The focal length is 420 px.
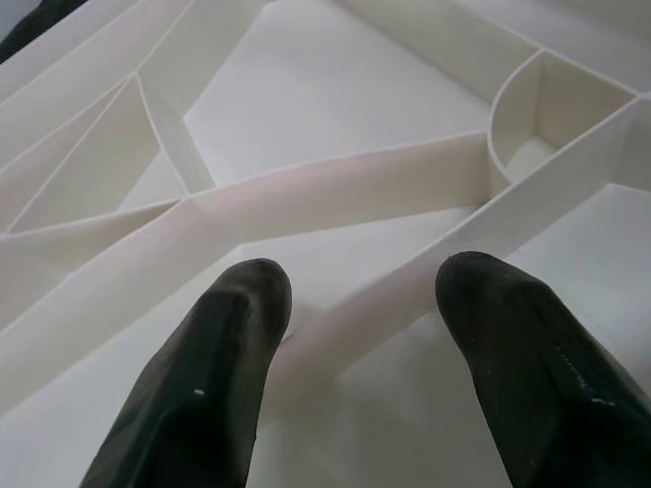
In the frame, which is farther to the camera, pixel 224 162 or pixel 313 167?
pixel 224 162

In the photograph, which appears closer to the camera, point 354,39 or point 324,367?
point 324,367

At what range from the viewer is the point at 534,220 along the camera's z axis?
116mm

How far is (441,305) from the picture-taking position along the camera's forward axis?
0.315 ft

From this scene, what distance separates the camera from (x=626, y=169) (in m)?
0.111

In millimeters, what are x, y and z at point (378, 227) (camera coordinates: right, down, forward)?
(16, -5, 135)

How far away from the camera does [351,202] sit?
13.3 cm

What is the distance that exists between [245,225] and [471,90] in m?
0.091

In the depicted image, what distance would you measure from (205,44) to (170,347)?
0.601ft

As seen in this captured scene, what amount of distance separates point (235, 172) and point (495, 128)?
3.86 inches

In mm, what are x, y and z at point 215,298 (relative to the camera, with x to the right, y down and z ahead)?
(-20, 10, 72)

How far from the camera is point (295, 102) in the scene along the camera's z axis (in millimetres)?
176

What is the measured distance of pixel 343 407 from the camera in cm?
10.9

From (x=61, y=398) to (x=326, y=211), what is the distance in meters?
0.115

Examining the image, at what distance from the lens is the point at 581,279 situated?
0.110m

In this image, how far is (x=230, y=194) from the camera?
13.1 centimetres

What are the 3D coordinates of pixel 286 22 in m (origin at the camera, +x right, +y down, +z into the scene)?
(-0.022, -0.108, 0.202)

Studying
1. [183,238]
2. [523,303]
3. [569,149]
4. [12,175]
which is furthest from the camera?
[12,175]

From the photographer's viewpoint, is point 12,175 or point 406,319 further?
point 12,175

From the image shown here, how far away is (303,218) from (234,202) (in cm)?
2.3

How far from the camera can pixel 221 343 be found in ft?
0.209

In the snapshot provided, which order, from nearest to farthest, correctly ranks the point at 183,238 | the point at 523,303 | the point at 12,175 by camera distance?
the point at 523,303
the point at 183,238
the point at 12,175

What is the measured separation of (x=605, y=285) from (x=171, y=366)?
0.106 m
